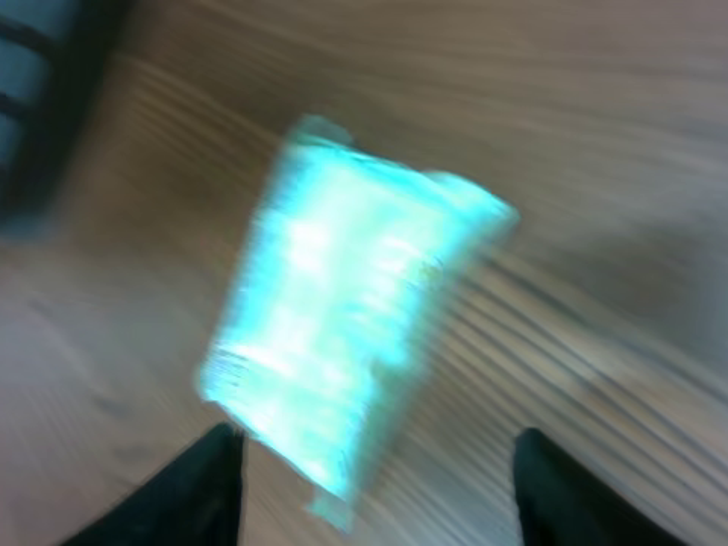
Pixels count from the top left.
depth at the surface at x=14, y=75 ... 25.5 cm.
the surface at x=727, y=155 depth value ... 13.3 cm.
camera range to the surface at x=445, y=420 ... 16.8 cm.
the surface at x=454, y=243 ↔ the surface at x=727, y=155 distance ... 8.1 cm.
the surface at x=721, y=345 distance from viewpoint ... 12.8 cm.
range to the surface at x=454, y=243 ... 14.8 cm.
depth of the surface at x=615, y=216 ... 14.6 cm.
